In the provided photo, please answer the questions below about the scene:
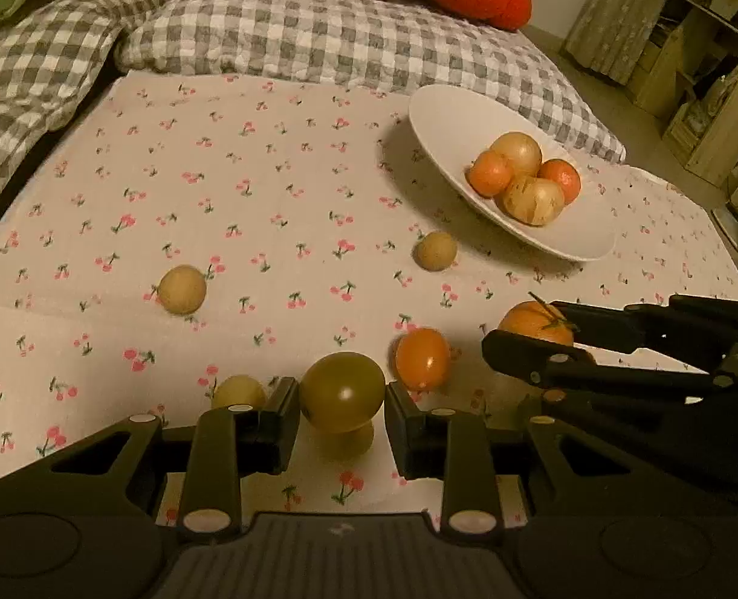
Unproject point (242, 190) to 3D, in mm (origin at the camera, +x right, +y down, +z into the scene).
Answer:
(-93, -80, 316)

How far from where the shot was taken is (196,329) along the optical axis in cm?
24.2

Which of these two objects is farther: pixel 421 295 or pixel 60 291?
pixel 421 295

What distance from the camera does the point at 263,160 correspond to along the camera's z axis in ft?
1.12

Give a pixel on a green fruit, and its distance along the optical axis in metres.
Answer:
(343,392), 0.146 metres

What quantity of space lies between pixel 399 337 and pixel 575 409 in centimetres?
15.7

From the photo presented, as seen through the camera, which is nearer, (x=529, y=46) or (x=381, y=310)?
(x=381, y=310)

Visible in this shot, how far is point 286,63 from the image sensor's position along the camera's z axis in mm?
414

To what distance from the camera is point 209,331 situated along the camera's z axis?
24.3 cm

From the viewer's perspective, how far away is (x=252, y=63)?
407 millimetres

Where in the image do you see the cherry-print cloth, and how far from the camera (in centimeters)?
[264,188], 32.3 centimeters

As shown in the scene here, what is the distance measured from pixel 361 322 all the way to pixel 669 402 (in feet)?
0.63

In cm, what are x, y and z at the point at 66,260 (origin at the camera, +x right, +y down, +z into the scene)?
(-19.5, -2.4, 24.3)

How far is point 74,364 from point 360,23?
16.88 inches

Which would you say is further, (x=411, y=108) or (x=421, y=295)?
(x=411, y=108)

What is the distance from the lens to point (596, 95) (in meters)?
1.85

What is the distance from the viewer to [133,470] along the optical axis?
7.0 cm

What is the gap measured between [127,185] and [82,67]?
14.8cm

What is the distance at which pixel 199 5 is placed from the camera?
1.236ft
